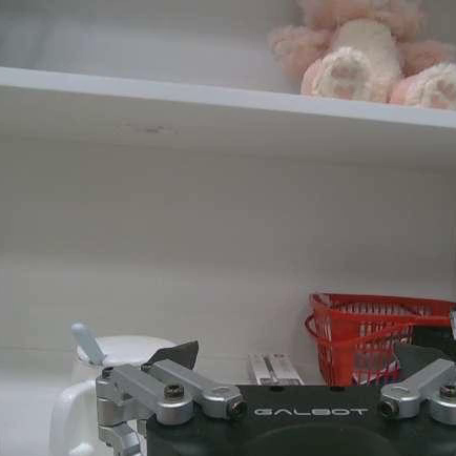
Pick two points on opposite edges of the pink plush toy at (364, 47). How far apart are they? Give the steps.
Actual size ≈ 24.3 cm
Edge pixels: (270, 39), (451, 56)
Size in pixels = √((451 − 270)² + (56 − 39)²) = 182 px
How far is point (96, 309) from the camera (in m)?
0.644
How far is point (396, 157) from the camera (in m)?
0.586
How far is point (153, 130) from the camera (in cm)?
53.4
